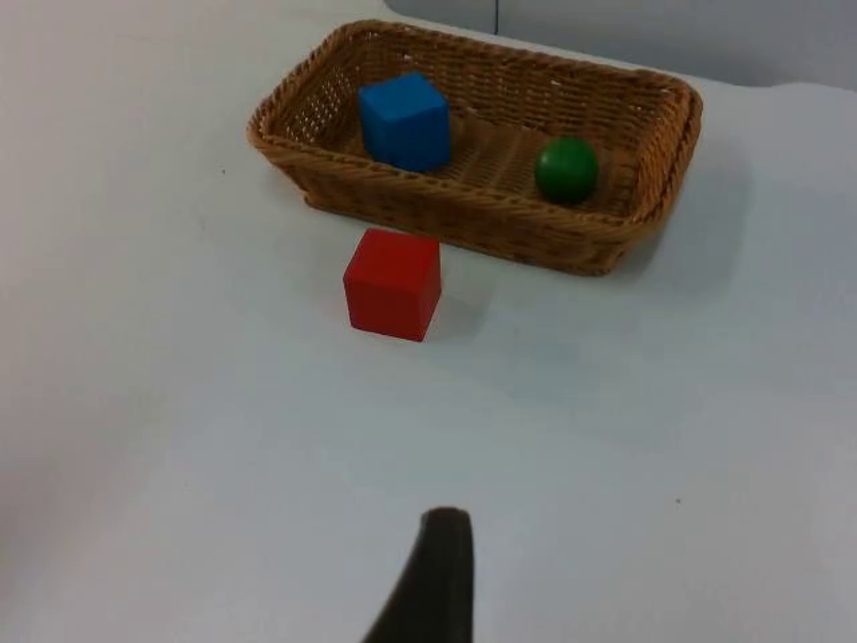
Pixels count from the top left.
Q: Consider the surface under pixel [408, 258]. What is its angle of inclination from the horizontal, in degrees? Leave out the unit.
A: 0
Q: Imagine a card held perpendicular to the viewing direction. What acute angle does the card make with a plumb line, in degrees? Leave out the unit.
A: 47
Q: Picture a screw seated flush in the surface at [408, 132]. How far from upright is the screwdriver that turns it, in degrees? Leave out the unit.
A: 88
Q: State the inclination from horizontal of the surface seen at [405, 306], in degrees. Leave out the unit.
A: 88
